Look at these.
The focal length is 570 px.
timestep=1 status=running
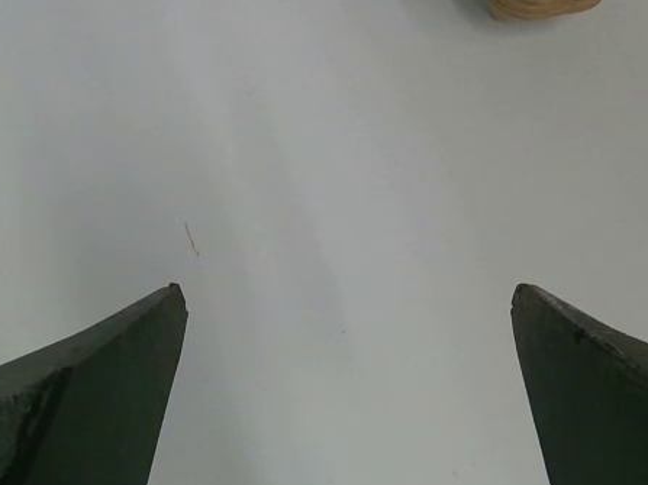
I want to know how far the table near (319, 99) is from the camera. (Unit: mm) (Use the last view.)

417

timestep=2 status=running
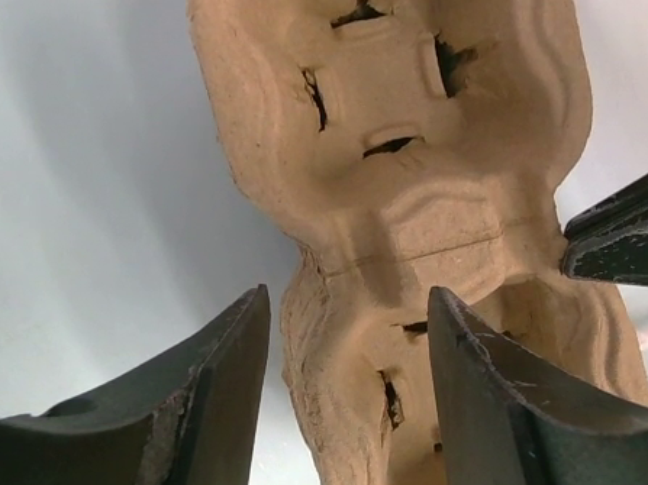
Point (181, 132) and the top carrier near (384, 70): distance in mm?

102

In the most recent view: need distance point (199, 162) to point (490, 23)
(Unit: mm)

139

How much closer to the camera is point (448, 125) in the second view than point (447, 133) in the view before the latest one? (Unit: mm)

217

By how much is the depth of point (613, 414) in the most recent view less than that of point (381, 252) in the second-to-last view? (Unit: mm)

338

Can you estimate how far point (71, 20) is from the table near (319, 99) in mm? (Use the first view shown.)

187

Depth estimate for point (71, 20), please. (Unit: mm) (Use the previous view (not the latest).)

413

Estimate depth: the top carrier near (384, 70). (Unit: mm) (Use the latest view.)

199

